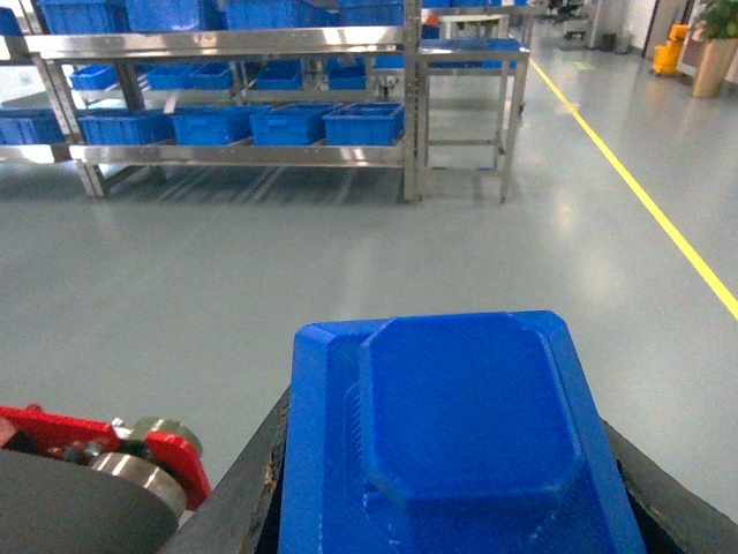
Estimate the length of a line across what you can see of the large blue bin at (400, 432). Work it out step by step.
Physical size ≈ 4.7 cm
Opposite edges: (288, 432), (603, 432)
Size in pixels = 603 − 288 = 315 px
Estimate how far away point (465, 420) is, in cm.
6.4
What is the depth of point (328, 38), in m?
2.113
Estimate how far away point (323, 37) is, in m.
2.115
